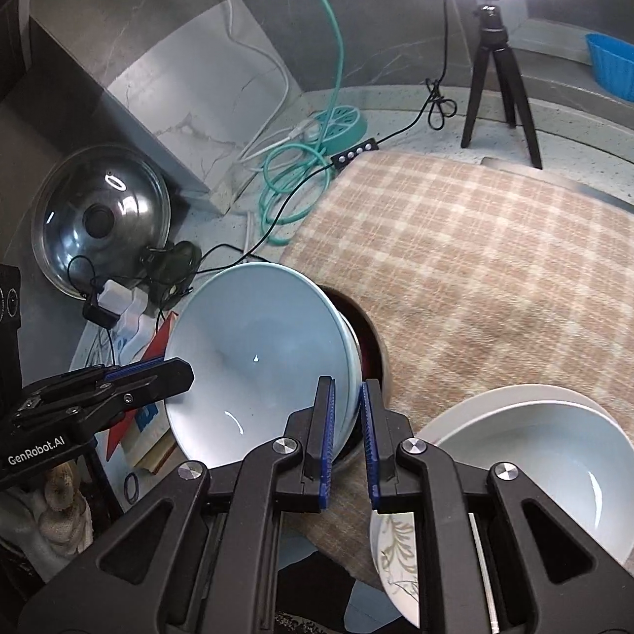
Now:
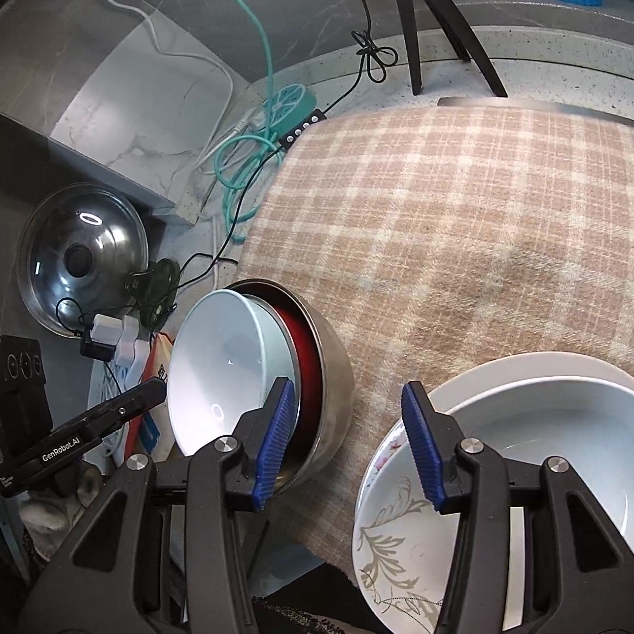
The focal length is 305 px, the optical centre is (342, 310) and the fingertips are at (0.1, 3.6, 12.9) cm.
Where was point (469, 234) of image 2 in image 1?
[498, 285]
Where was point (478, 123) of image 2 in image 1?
[517, 191]
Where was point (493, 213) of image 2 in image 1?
[519, 271]
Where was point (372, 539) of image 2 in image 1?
[395, 524]
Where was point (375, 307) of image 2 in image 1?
[410, 330]
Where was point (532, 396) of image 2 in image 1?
[527, 417]
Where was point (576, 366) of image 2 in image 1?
[566, 398]
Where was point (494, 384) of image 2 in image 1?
[501, 405]
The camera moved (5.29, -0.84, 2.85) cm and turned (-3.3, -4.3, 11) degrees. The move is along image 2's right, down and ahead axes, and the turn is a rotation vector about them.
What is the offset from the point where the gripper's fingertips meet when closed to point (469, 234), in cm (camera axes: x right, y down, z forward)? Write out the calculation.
In image 1: (498, 285)
Lens distortion: too large to triangulate
Depth by eye ≈ 19.0 cm
Right of the camera ≈ 8.6 cm
Down from the camera ≈ -5.1 cm
From the fingertips = (right, down, depth) - fingertips = (8.6, -5.1, 19.0) - (0.1, 3.6, 12.9) = (8.5, -8.7, 6.1) cm
Between the fingers? no
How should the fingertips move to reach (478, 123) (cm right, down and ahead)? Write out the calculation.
In image 1: (517, 191)
Lens distortion: too large to triangulate
Depth by eye ≈ 20.9 cm
Right of the camera ≈ 11.8 cm
Down from the camera ≈ -16.2 cm
From the fingertips = (right, down, depth) - fingertips = (11.8, -16.2, 20.9) - (0.1, 3.6, 12.9) = (11.7, -19.8, 8.0) cm
Between the fingers? no
